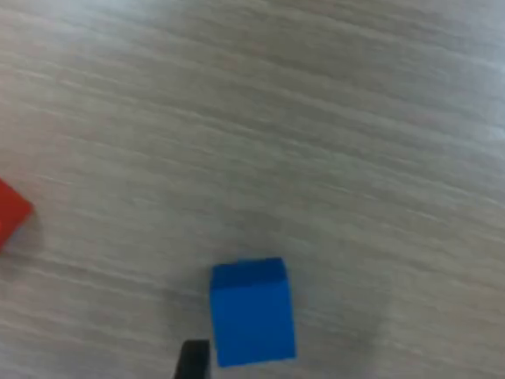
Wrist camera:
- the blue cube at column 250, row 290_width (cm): 2.5
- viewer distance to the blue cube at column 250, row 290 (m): 0.167
